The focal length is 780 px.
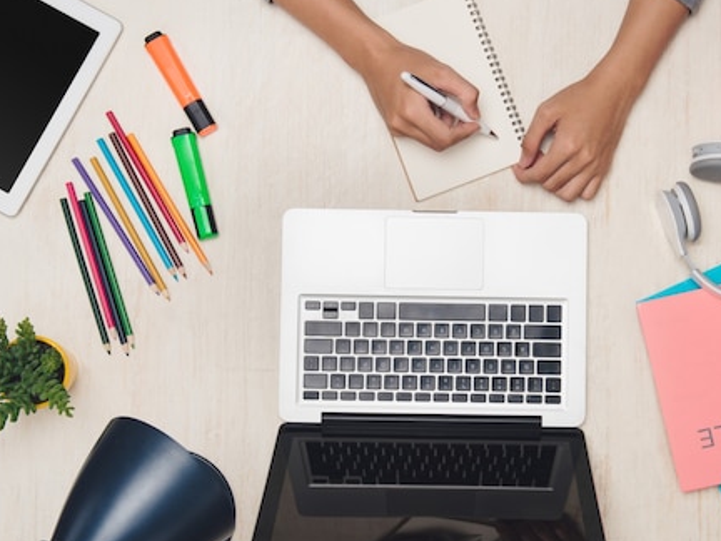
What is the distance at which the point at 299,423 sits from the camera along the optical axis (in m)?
0.82

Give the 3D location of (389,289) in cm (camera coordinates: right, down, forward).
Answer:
(3, 2, 82)

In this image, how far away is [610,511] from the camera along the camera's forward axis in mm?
792

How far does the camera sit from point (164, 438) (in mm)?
581

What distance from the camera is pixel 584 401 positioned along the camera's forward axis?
0.80 m

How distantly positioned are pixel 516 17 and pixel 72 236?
55 centimetres

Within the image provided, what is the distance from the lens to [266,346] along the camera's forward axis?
2.79 feet

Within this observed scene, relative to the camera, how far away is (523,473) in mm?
758

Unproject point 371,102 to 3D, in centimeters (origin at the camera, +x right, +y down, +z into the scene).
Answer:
(1, -19, 88)

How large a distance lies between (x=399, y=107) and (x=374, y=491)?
1.30 ft

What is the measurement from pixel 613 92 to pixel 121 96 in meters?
0.54

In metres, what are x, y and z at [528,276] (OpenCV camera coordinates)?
(0.18, 0.01, 0.81)

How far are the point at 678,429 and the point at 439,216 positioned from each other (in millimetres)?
337

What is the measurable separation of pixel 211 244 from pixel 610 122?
45 centimetres

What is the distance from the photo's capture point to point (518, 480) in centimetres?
75

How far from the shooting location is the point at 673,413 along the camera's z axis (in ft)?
2.60

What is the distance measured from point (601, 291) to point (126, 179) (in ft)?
1.76

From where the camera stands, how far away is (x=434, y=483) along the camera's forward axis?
756 millimetres
